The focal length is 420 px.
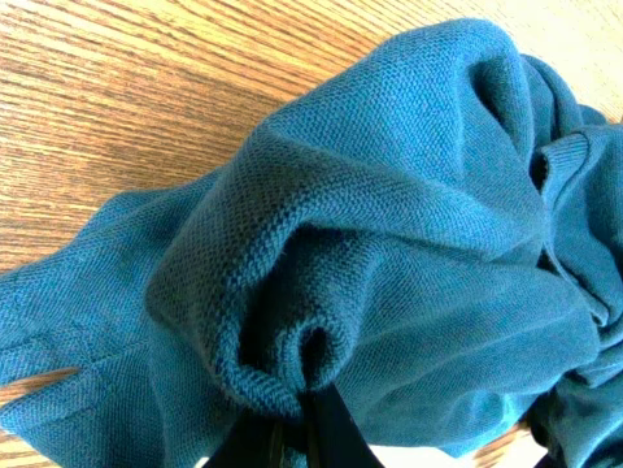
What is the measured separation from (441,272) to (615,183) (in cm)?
13.6

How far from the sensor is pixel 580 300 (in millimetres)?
159

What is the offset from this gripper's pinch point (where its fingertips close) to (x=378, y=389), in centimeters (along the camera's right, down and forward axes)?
(2.3, 1.1, 2.7)

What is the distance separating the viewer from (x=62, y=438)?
0.387 ft

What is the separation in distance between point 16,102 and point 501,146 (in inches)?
5.06

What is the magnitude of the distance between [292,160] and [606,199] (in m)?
0.175

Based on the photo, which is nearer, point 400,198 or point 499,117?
point 400,198

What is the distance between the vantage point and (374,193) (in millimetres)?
89

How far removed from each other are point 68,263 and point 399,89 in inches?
3.76

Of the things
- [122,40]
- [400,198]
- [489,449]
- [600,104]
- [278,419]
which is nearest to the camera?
[278,419]

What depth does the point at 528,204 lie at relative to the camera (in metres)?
0.124

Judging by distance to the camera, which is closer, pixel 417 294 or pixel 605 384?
pixel 417 294

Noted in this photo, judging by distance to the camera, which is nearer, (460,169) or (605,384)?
(460,169)

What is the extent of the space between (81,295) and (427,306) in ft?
0.303

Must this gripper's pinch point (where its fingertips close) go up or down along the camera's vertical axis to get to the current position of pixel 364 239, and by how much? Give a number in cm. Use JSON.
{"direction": "up", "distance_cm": 3.3}

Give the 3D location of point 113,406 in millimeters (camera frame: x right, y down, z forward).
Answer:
(-58, 50, 120)

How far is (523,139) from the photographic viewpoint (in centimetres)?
13.1

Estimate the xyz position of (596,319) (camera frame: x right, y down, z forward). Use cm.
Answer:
(13.7, 4.1, 20.5)

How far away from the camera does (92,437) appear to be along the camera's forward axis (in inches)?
4.68

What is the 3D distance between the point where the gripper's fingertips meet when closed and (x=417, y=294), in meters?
0.036

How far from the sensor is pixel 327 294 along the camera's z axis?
8.2cm

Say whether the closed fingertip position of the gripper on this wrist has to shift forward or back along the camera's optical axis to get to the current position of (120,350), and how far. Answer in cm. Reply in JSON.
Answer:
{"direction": "forward", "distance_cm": 2.5}

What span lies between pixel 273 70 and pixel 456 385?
0.407ft

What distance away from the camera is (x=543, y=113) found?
0.190 metres

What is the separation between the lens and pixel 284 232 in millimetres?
82

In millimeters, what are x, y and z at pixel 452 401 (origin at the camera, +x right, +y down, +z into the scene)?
(50, 60, 151)

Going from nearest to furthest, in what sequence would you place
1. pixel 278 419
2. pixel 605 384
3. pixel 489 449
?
1. pixel 278 419
2. pixel 605 384
3. pixel 489 449
